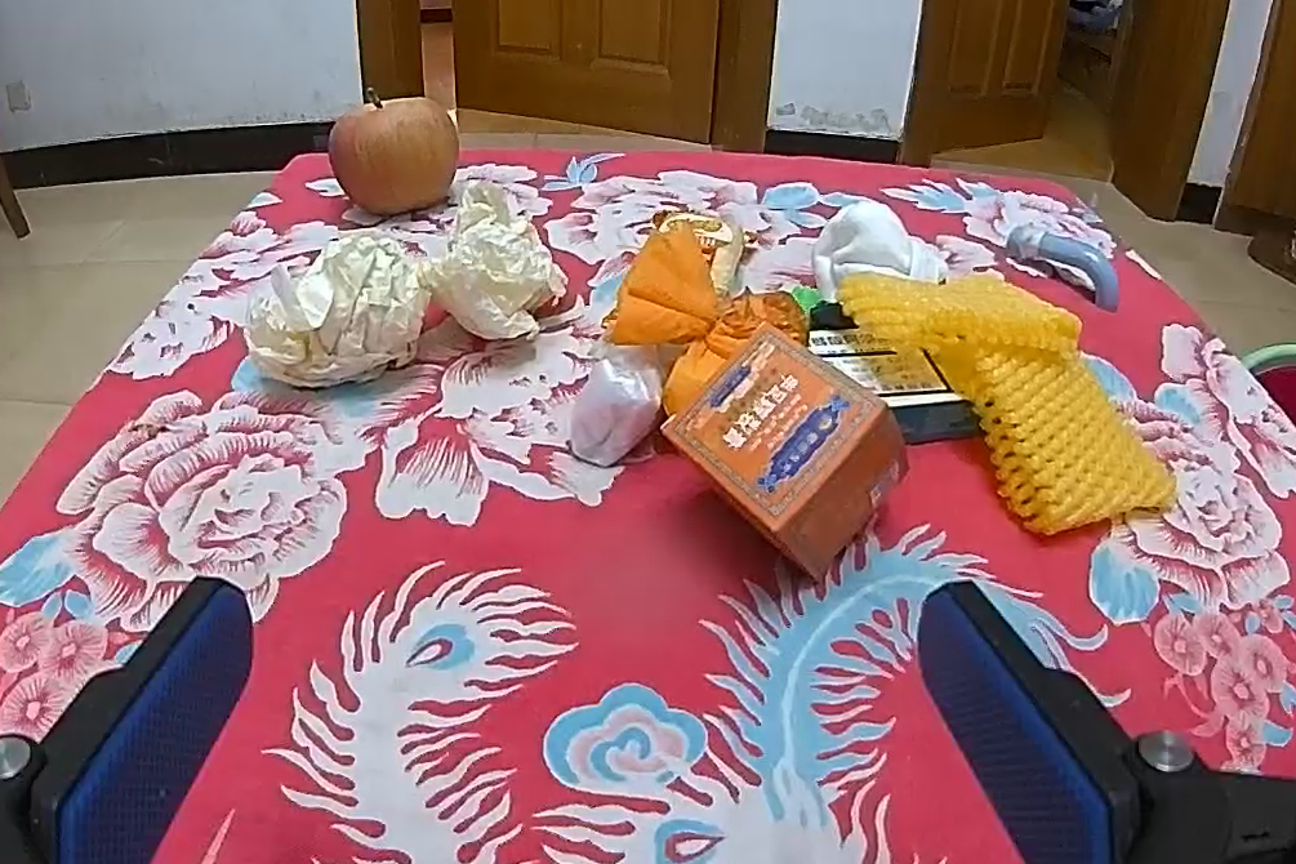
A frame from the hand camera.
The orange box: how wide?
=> About 2.3 in.
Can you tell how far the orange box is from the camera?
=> About 7.9 in.
